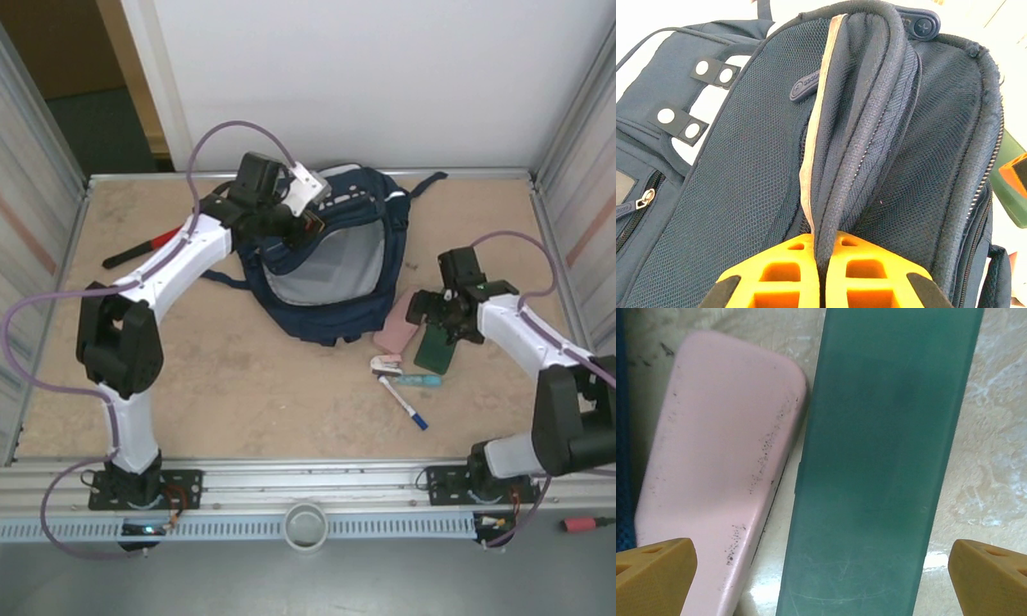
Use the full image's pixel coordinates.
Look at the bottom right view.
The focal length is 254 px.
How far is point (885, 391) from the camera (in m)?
0.116
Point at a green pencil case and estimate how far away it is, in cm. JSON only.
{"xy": [879, 455], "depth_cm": 11.9}
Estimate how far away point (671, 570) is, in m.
0.082
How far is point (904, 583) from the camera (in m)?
0.124
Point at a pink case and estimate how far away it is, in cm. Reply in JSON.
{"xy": [719, 462], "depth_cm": 12.6}
